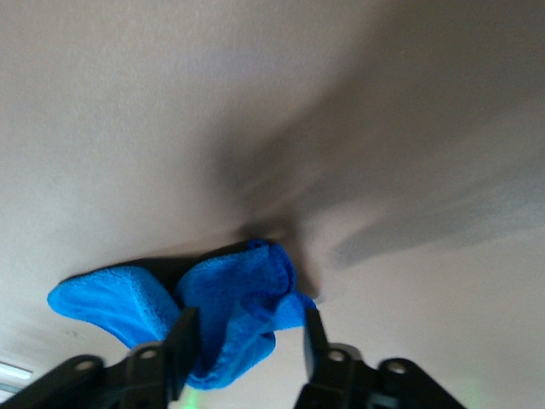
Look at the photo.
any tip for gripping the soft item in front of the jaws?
Pinch a raised fold of the blue fabric gently and lift slowly so it doesn't slip out.
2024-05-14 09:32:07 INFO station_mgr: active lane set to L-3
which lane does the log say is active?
The active lane is L-3.
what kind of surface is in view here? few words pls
Plain, smooth pale surface
Judging from the image, how far is the towel at (234, 293) from the surface at (306, 28)? Tell me briefly.
Looks like 13 centimetres.
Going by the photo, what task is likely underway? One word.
Folding
Now find how far the surface at (206, 168) is from the surface at (90, 22). Tell me briefly.
Roughly 7 centimetres in a straight line.
